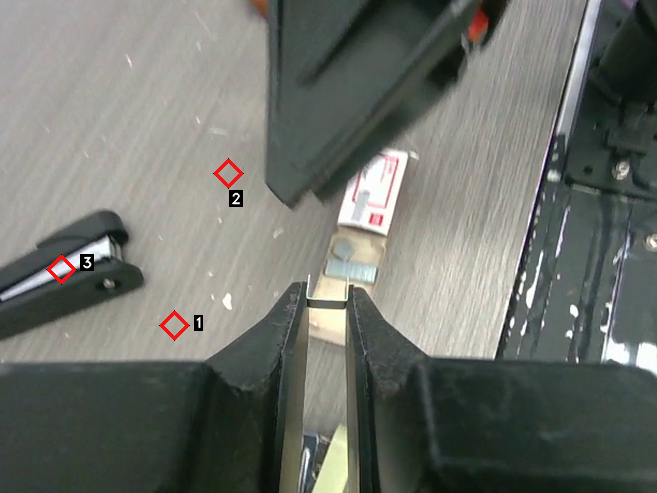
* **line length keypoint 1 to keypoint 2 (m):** 0.13
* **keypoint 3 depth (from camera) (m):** 0.32
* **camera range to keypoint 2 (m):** 0.35
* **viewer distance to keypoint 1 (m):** 0.32
